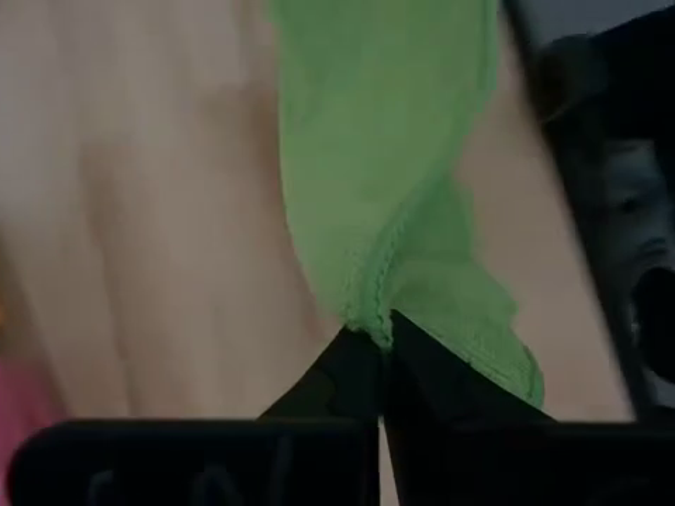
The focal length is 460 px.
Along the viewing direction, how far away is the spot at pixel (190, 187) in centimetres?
~32.4 cm.
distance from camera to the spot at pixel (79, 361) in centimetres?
~30.4 cm.
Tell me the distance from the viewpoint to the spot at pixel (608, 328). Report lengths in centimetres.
~32.1 cm.
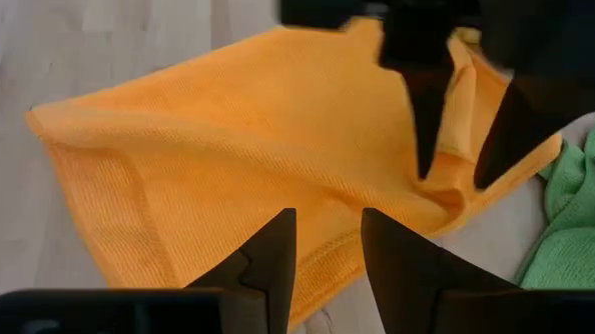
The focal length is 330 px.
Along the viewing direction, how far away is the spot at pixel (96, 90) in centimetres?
~21.9 cm.
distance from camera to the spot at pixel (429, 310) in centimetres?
~6.3 cm.
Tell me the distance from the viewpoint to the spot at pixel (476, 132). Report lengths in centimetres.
~23.0 cm.
